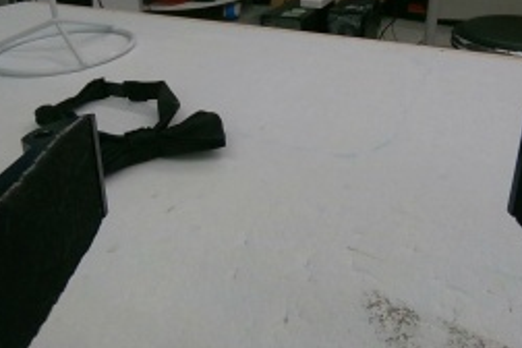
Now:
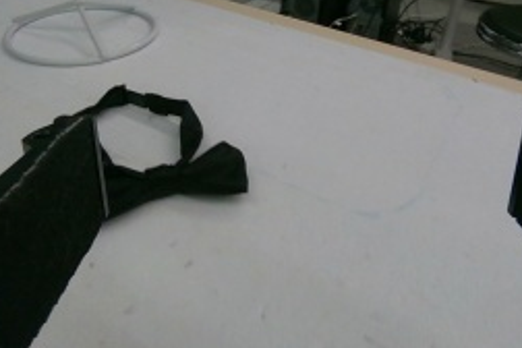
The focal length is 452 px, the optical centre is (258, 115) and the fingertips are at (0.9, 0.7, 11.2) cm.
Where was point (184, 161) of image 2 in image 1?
[163, 125]
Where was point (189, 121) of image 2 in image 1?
[165, 97]
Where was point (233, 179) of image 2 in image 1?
[211, 134]
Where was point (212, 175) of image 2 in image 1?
[190, 134]
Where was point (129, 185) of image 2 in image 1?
[109, 147]
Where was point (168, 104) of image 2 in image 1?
[146, 88]
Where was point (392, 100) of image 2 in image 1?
[364, 72]
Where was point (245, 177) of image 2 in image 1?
[223, 134]
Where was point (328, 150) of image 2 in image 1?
[304, 112]
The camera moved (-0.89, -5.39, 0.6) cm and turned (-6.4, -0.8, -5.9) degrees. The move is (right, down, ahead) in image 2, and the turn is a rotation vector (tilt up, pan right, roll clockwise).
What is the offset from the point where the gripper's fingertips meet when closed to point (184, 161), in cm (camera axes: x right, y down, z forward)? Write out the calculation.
In image 1: (163, 125)
Lens distortion: small
With the camera's turn undone = (163, 125) rotated by (6.4, 0.8, 5.9) degrees = (171, 65)
Parallax in y = 65 - 161 = -96 px
Pixels from centre = 65 - 115 = -50 px
Depth = (focal length · move down - pixels from centre · move ahead) / parallax = (452 · (-5.39) - (-50) · 0.6) / (-96) = (-2436.28 - (-30)) / (-96) = -2406.28 / (-96) = 25.1 cm
Right of the camera = (x - centre x) · depth / focal length = (184 - 258) · 25.1 / 452 = -4.1 cm
Down from the camera = (y - centre y) · depth / focal length = (161 - 115) · 25.1 / 452 = 2.6 cm
From the fingertips = (right, down, depth) - fingertips = (-4.1, 2.6, 25.1) - (0.9, 0.7, 11.2) = (-5.0, 1.9, 13.9) cm
If I closed now, would that point be between the fingertips? no
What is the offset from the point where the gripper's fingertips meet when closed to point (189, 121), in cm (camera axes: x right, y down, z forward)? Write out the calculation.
In image 1: (165, 97)
Lens distortion: small
With the camera's turn undone = (165, 97) rotated by (6.4, 0.8, 5.9) degrees = (175, 37)
Parallax in y = 37 - 121 = -84 px
Pixels from centre = 37 - 115 = -78 px
Depth = (focal length · move down - pixels from centre · move ahead) / parallax = (452 · (-5.39) - (-78) · 0.6) / (-84) = (-2436.28 - (-46.8)) / (-84) = -2389.48 / (-84) = 28.4 cm
Right of the camera = (x - centre x) · depth / focal length = (189 - 258) · 28.4 / 452 = -4.3 cm
Down from the camera = (y - centre y) · depth / focal length = (121 - 115) · 28.4 / 452 = 0.4 cm
From the fingertips = (right, down, depth) - fingertips = (-4.3, 0.4, 28.4) - (0.9, 0.7, 11.2) = (-5.2, -0.3, 17.2) cm
If I closed now, would that point be between the fingertips? no
